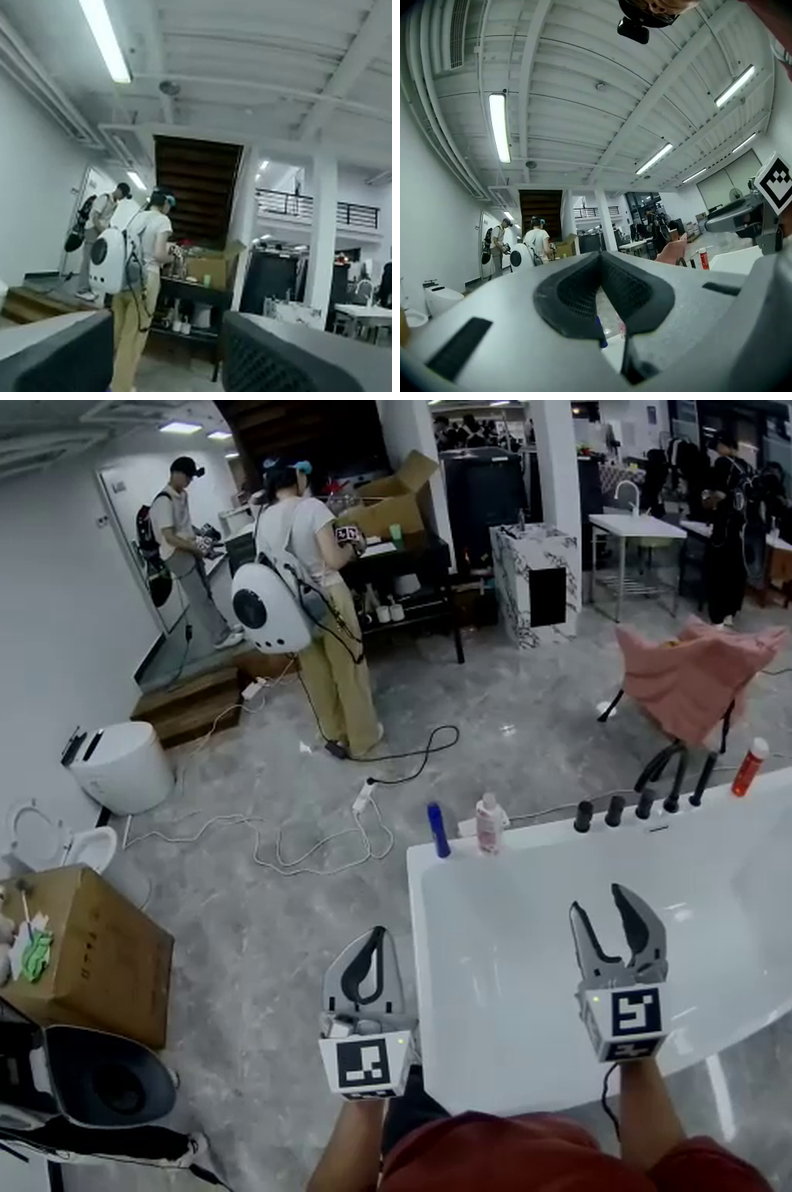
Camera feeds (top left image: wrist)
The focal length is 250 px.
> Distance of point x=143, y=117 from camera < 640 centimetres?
yes
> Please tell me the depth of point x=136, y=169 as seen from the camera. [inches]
188.7
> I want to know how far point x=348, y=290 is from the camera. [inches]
115.7
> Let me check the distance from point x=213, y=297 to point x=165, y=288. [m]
0.458
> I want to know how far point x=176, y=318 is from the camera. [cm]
239.1
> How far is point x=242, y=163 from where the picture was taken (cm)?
389.0
